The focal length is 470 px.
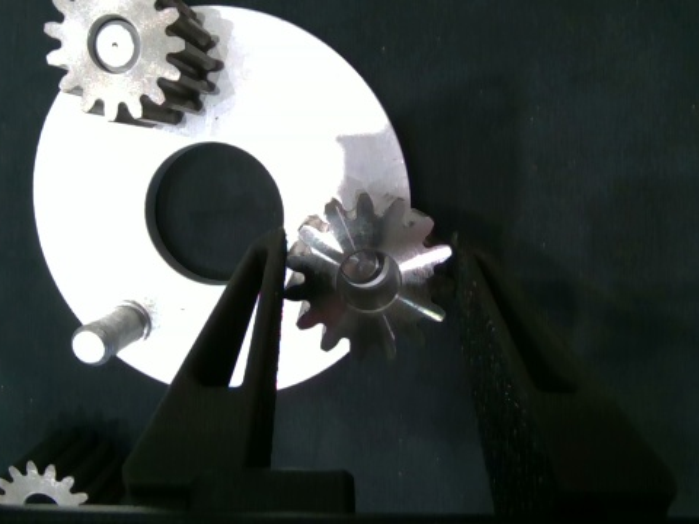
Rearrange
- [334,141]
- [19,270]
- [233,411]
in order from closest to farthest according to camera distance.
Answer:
[233,411] < [334,141] < [19,270]

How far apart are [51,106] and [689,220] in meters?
0.223

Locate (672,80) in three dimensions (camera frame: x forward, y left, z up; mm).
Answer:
(153, -102, 57)

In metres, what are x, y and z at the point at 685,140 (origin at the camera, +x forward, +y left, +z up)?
(0.157, -0.108, 0.039)

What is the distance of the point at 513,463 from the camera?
0.083 meters

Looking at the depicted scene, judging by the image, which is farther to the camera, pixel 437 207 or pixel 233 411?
pixel 437 207

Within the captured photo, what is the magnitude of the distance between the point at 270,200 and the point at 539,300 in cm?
10.1

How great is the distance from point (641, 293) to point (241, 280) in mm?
142

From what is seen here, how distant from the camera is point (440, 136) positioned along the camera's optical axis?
0.158 metres

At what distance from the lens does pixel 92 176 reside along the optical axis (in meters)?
0.157

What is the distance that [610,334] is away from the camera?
171 millimetres

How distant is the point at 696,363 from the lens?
0.172 m

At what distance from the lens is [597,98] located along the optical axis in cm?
15.5

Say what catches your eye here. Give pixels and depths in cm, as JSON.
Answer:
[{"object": "bare pin", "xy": [111, 334], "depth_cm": 15.1}, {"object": "flat white disc", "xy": [80, 173], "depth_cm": 15.6}]

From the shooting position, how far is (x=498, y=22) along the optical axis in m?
0.151

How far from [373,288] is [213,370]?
47 mm

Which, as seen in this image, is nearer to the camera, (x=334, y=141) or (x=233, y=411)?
(x=233, y=411)

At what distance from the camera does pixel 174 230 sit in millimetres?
168
